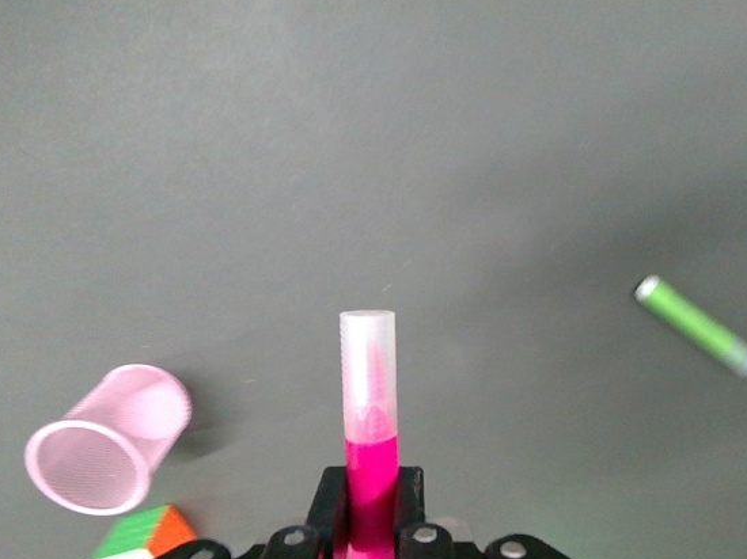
Prompt: Determine the physical width of the pink cup. Roughly is fine. Say it as you would aloud.
Response: Nine centimetres.

Prompt: Next: the pink marker or the pink cup, which is closer to the camera?
Response: The pink marker.

